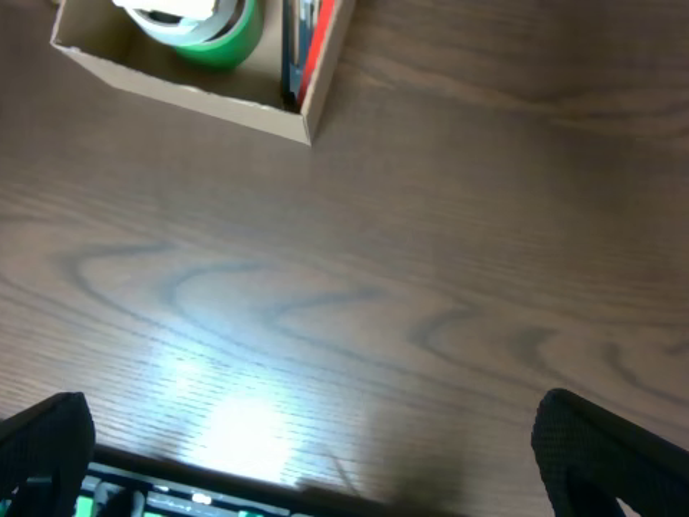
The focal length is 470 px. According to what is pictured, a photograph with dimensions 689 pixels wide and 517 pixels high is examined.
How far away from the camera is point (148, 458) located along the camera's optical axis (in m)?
0.425

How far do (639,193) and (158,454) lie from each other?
1.632 feet

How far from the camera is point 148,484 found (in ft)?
1.334

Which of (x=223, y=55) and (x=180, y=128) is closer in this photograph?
(x=223, y=55)

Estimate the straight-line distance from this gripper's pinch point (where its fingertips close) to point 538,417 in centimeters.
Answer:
4.6

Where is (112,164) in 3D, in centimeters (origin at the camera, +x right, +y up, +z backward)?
(-21.3, 8.7, -41.2)

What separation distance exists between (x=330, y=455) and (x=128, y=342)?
0.215 m

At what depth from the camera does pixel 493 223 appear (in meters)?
0.426

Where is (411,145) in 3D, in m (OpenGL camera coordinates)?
(0.059, 0.101, -0.421)

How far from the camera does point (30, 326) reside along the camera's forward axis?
416 mm

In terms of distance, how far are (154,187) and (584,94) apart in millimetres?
394

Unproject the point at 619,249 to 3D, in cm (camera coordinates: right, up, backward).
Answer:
(24.3, 0.8, -43.0)

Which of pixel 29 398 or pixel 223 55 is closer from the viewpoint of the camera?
pixel 223 55

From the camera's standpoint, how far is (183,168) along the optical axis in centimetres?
41.5

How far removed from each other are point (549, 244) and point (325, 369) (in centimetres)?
23.0

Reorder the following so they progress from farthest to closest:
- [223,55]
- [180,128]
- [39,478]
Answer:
[180,128] > [223,55] > [39,478]

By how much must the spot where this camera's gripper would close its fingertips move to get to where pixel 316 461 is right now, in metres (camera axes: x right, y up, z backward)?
(-0.019, -0.153, -0.335)

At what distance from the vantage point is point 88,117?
0.410m

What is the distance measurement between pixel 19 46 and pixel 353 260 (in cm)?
36.7

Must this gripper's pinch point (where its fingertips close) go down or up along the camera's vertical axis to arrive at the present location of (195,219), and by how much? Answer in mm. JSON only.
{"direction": "up", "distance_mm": 70}

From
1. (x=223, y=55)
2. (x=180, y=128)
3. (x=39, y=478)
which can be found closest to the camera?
(x=39, y=478)

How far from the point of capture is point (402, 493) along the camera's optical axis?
0.434 meters

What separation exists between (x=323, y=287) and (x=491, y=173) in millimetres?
181

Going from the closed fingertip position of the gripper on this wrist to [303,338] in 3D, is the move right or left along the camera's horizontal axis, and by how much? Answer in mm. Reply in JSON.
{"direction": "left", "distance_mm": 31}

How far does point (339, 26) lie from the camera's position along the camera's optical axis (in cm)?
35.3

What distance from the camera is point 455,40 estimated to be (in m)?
0.418

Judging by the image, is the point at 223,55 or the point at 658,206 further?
the point at 658,206
